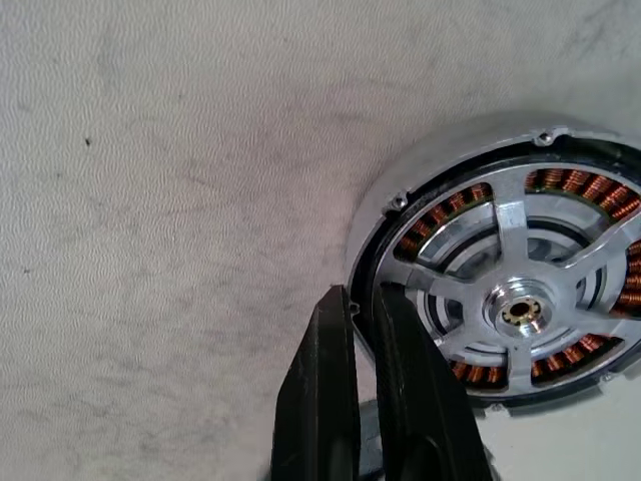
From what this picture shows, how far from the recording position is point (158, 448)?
0.168m

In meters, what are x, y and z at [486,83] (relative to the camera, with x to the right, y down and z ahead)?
(0.050, -0.045, 0.115)

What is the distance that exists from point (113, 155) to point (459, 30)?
0.332 feet

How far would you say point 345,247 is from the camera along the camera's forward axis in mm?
132

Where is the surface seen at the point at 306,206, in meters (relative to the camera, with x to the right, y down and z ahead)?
(-0.002, -0.010, 0.124)

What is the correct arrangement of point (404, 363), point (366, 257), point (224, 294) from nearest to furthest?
point (404, 363)
point (366, 257)
point (224, 294)

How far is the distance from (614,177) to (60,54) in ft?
0.442

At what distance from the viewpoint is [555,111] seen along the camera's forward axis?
12.1 centimetres

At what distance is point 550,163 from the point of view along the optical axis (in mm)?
86

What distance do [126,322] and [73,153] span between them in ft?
0.194

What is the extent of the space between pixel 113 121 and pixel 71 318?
0.069 metres

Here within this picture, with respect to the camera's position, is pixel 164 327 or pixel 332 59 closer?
pixel 332 59

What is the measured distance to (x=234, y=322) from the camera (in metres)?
0.144

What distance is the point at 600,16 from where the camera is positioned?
11.0cm

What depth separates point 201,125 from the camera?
0.110 meters

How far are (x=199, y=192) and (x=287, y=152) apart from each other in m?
0.029

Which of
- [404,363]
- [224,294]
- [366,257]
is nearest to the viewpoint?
[404,363]

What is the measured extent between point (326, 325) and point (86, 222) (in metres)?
0.083

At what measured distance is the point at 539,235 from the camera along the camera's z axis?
0.314 ft

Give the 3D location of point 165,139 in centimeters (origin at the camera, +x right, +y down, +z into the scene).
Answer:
(-4.1, -2.8, 11.0)

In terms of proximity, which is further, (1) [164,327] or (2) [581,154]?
(1) [164,327]

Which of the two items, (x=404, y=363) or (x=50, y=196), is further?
(x=50, y=196)

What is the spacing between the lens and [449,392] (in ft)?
0.218
